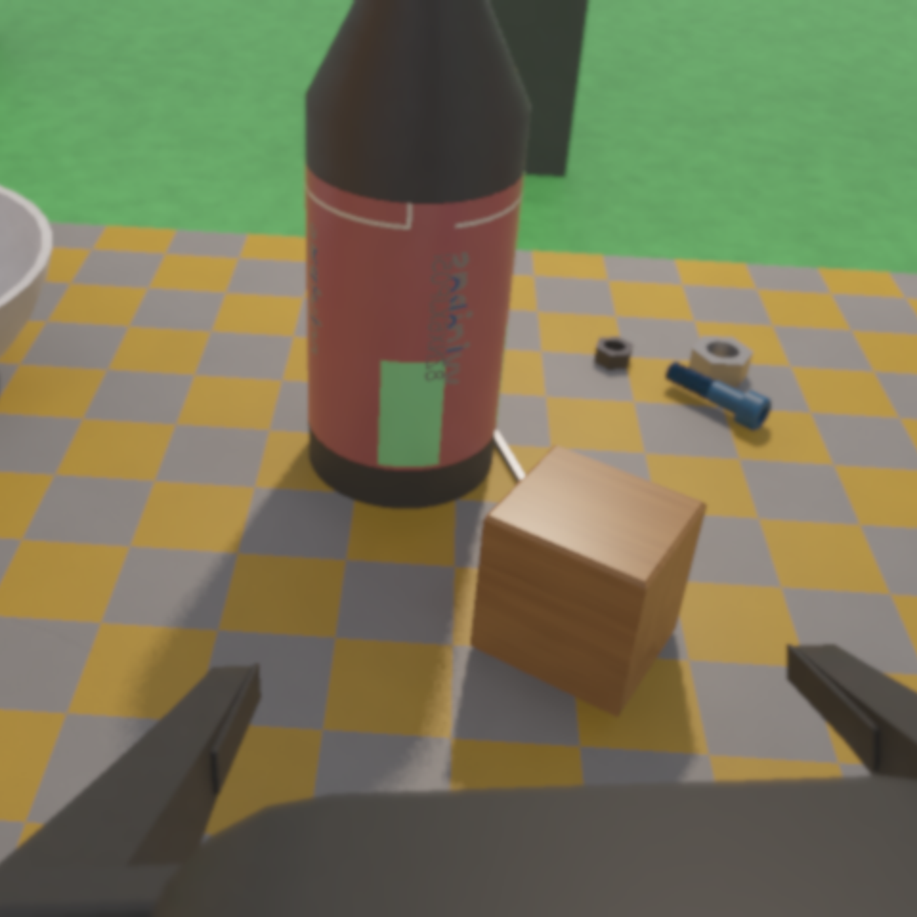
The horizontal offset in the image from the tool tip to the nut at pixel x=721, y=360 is 9 centimetres right.
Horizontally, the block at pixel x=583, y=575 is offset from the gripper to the right.
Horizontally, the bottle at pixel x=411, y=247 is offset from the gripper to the left.
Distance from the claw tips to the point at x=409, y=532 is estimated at 18 centimetres.
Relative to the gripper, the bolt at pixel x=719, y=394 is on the right.
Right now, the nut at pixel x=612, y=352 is 27 centimetres from the gripper tips.
